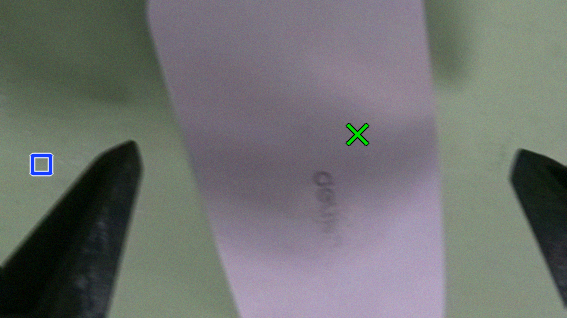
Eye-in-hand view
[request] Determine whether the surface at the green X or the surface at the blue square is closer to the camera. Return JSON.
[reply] {"result": "surface at the green X"}
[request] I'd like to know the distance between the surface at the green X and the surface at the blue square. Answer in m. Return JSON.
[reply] {"result_m": 0.091}
